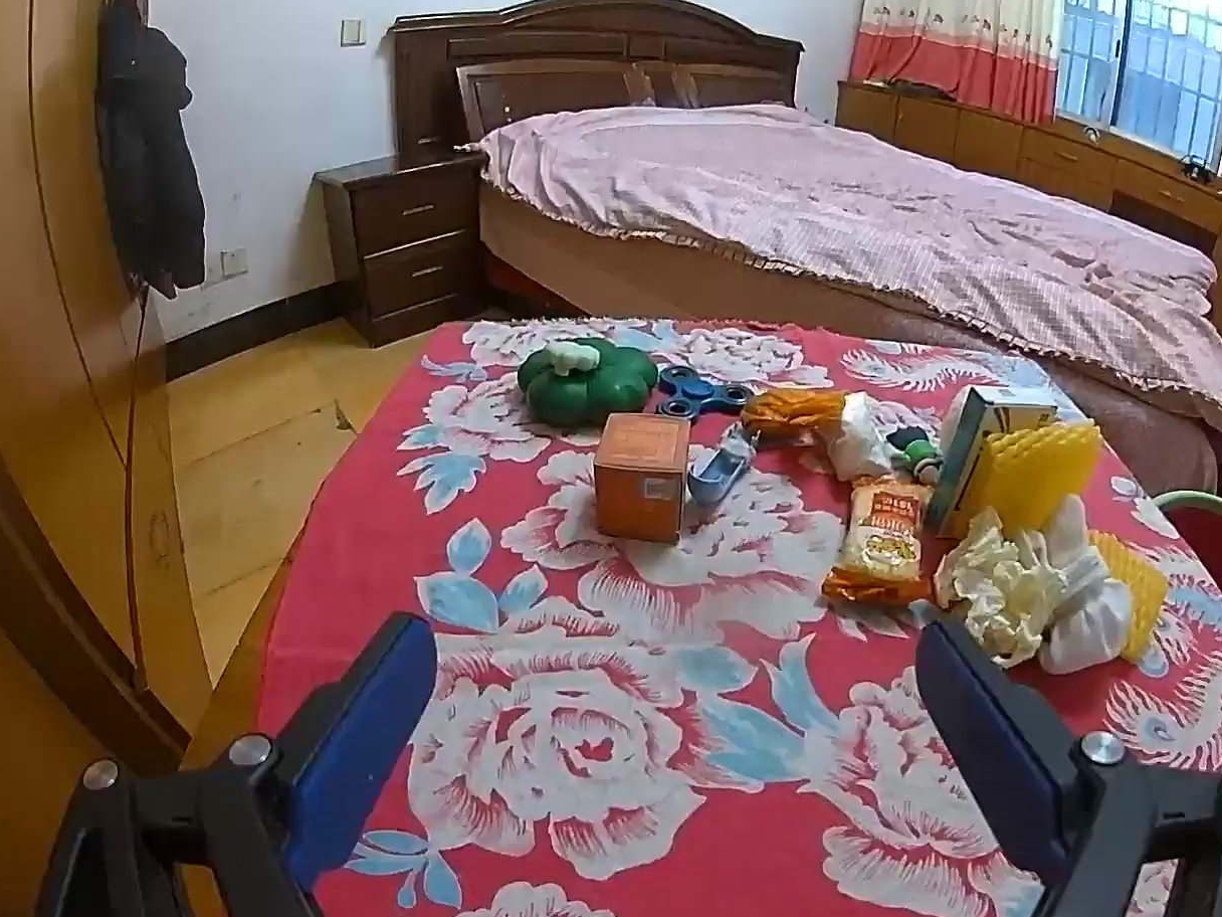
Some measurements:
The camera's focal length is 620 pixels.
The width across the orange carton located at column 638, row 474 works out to 1.7 inches.
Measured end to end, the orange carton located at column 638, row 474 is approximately 2.6 inches.
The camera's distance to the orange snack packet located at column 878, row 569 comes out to 10.9 inches.
